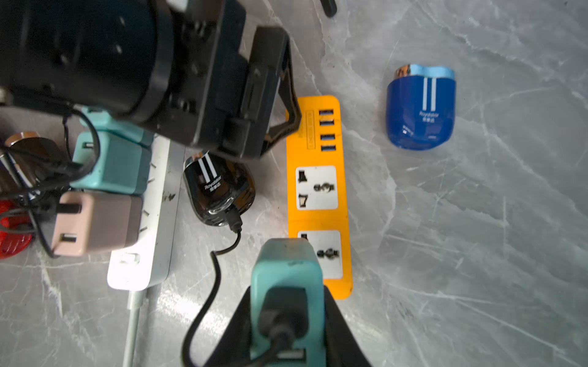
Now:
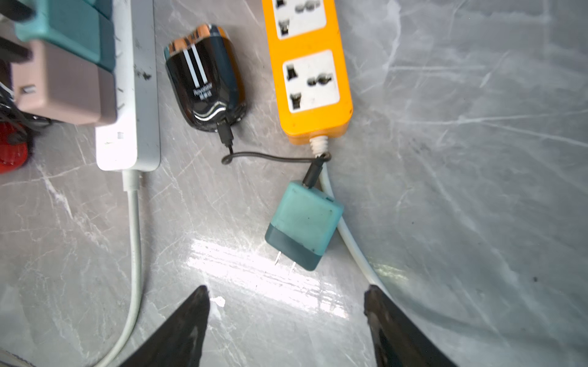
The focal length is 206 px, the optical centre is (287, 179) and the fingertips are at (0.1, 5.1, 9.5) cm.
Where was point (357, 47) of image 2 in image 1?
[359, 210]
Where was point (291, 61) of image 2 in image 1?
[305, 231]
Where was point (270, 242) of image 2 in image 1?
out of view
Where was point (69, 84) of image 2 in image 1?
[106, 227]
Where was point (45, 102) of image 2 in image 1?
[83, 252]
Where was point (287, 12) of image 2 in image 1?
[307, 187]
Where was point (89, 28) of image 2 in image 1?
[132, 167]
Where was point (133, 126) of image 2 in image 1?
[152, 250]
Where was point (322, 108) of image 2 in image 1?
[328, 280]
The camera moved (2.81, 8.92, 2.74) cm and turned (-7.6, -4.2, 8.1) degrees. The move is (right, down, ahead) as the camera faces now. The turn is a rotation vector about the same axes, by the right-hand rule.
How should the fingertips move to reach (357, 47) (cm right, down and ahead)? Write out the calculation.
Match in image 1: (359, 210)
Lens distortion: small, but non-square pixels can throw off triangulation
Depth: about 16.4 cm
Right of the camera: about 5.6 cm
Down from the camera: about -9.8 cm
Offset = (right, down, depth) - fingertips = (5.6, -9.8, 16.4) - (0.1, 5.1, 9.5) = (5.5, -14.9, 6.9) cm
Is that point where the fingertips would close? no
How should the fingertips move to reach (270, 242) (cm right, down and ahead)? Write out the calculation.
Match in image 1: out of view, so can't triangulate
Depth: about 14.2 cm
Right of the camera: about -1.2 cm
Down from the camera: about 4.0 cm
Offset = (right, down, depth) - fingertips = (-1.2, 4.0, 14.2) - (0.1, 5.1, 9.5) = (-1.3, -1.1, 4.7) cm
Is that point where the fingertips would close? no
